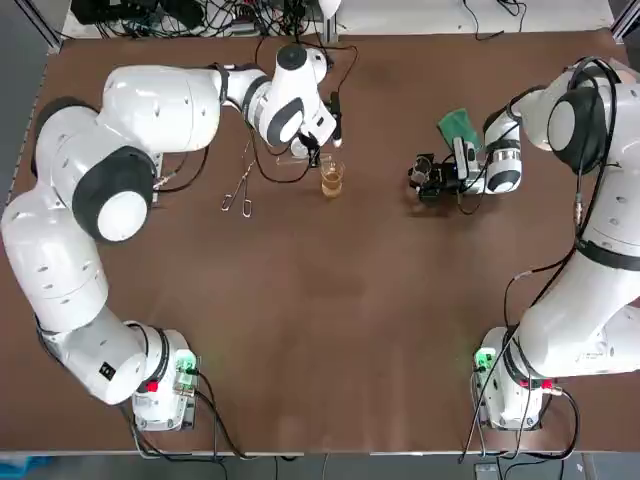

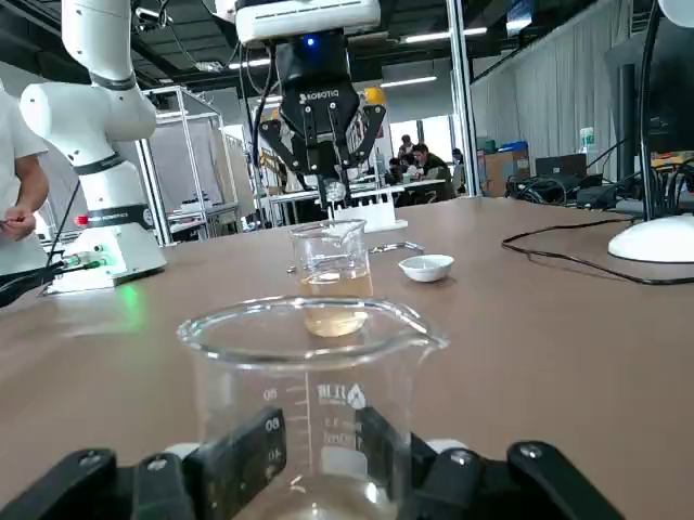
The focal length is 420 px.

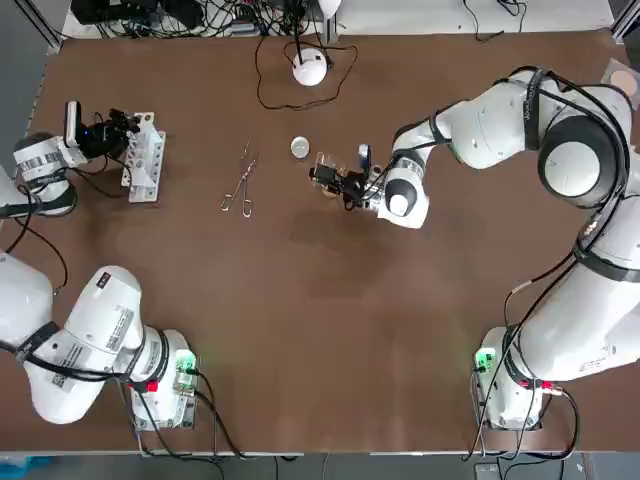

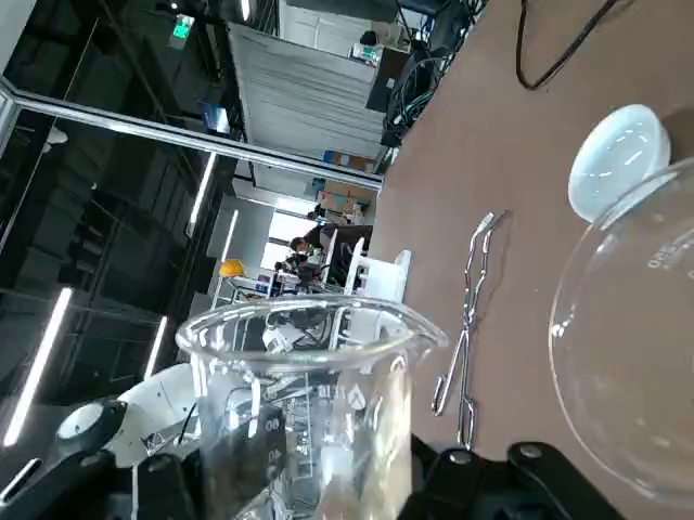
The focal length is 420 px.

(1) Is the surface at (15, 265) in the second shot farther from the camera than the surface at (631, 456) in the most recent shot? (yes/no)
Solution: yes
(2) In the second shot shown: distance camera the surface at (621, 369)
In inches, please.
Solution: 10.4
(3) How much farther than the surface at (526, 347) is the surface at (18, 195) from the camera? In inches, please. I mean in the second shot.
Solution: 39.1
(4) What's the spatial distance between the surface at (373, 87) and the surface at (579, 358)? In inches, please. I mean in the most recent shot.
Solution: 44.2
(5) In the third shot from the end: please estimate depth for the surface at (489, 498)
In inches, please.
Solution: 3.5
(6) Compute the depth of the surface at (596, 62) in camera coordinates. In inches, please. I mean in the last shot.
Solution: 12.6
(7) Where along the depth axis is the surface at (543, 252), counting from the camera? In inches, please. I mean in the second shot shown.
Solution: 22.6
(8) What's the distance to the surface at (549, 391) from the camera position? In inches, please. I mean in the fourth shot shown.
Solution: 11.2
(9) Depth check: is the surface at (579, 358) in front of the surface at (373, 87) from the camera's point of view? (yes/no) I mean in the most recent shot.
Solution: yes
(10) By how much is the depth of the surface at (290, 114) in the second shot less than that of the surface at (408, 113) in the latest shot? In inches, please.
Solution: 24.5
